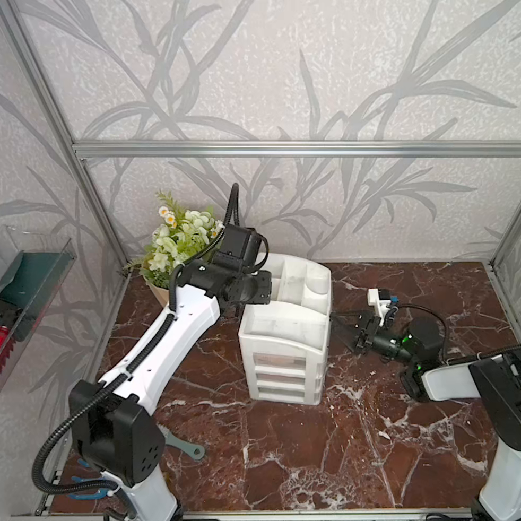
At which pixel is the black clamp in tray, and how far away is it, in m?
(7, 312), 0.666 m
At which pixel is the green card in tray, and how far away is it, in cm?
(33, 276), 77.7 cm
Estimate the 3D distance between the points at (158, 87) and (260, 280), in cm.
51.1
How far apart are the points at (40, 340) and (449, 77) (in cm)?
108.6
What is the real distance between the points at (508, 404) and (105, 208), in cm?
106.8
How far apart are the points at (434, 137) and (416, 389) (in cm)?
62.1
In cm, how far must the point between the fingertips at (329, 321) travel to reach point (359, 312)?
8.4
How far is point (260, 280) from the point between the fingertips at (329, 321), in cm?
19.9
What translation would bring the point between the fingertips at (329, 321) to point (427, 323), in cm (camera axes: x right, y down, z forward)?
17.8, -0.2, -10.7
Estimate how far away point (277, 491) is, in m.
0.811
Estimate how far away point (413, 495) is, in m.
0.809
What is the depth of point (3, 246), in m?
0.773
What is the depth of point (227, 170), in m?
1.033
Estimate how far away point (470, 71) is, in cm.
85.1
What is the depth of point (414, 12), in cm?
76.8
